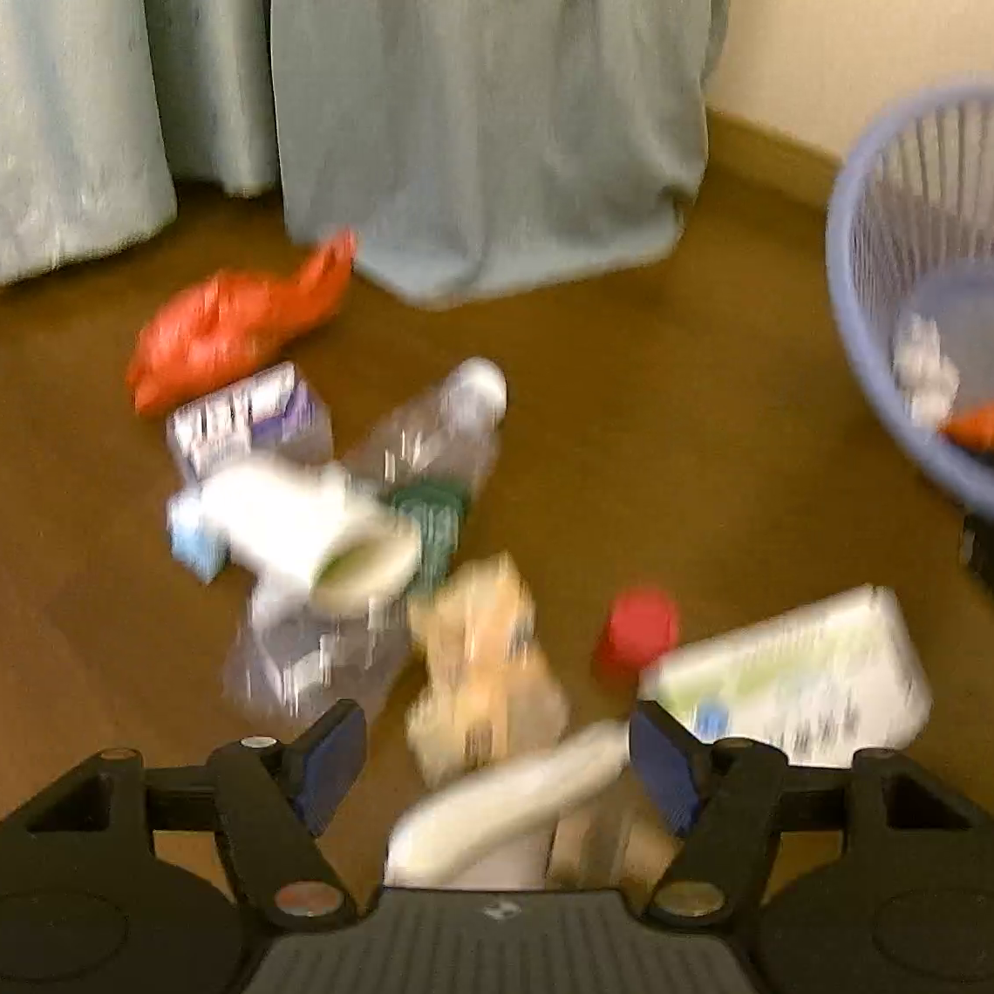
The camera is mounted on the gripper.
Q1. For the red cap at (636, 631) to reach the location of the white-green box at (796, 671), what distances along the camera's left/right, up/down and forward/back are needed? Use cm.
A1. 7 centimeters to the right, 2 centimeters down and 2 centimeters back

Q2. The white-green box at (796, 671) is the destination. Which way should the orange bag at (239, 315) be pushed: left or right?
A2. right

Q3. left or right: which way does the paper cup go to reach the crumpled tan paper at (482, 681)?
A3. right

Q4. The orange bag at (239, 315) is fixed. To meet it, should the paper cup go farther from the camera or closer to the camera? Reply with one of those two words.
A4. farther

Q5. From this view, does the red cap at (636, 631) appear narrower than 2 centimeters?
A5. no

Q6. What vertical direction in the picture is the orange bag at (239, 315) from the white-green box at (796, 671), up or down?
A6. up

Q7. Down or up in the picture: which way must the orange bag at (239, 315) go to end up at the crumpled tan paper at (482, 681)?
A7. down

